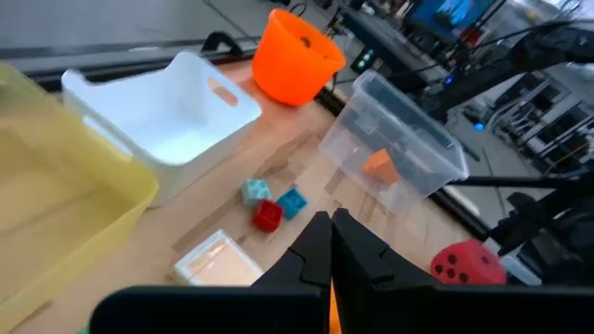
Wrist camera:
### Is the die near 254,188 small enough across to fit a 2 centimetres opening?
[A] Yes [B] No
[B] No

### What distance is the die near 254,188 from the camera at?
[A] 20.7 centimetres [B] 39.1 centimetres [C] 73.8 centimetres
[B] 39.1 centimetres

